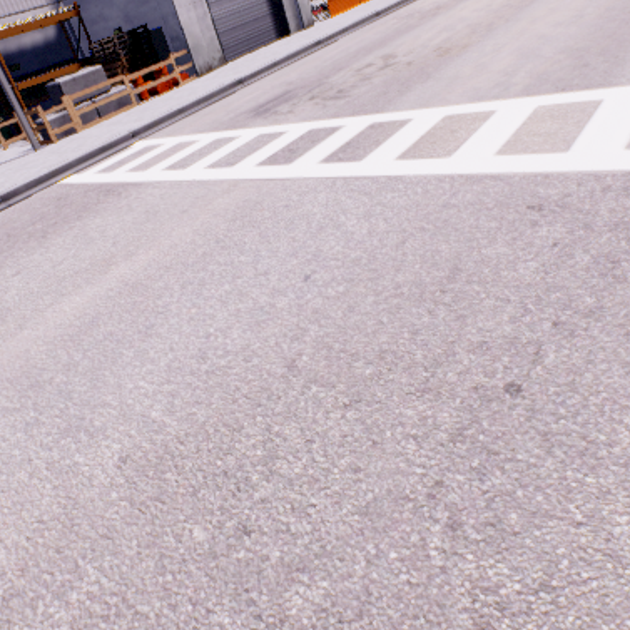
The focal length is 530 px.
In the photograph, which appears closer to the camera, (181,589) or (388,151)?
(181,589)

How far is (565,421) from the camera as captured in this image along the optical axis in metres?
3.36

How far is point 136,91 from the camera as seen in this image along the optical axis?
19.3 m

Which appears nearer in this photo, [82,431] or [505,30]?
[82,431]

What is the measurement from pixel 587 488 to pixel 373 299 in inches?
91.1

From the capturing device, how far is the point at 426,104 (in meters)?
9.66

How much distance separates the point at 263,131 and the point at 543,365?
30.3 ft

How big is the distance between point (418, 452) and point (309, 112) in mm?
9876

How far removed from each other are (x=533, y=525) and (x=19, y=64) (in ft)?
91.7

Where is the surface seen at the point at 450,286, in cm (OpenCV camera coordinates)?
(114, -28, 477)

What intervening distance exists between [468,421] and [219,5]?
24.4 meters

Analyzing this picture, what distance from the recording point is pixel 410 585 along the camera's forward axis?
2.80 metres

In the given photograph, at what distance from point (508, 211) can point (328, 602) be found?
418cm

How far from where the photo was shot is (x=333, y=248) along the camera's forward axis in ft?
19.4

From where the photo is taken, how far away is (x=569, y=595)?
2.62 meters

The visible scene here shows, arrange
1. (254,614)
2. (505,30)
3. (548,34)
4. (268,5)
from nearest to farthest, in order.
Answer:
(254,614)
(548,34)
(505,30)
(268,5)

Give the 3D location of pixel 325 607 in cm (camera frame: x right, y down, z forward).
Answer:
(3, 141, 280)

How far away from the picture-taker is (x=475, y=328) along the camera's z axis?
4.24 metres

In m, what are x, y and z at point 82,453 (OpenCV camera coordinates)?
(-1.83, 1.06, 4.14)

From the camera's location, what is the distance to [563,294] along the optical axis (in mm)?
4308

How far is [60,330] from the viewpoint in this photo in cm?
597

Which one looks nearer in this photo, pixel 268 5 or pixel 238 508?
pixel 238 508

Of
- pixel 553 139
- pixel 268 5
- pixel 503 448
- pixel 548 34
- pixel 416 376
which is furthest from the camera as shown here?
pixel 268 5
